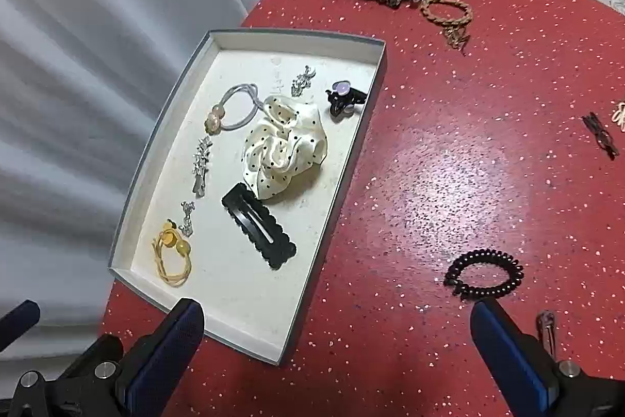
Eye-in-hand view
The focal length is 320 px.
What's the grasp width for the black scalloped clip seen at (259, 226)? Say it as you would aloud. Three centimetres
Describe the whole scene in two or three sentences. A shallow, pale box sits on a red speckled surface and holds a dotted scrunchie, hair ties, dark clips and small silvery pieces. More hair ties and clips lie loose to the right of the box. Pale grey fabric hangs on the left, and the gripper's dark fingers show along the bottom.
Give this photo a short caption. Sorting hair accessories on a speckled tabletop
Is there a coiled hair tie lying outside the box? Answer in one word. Yes
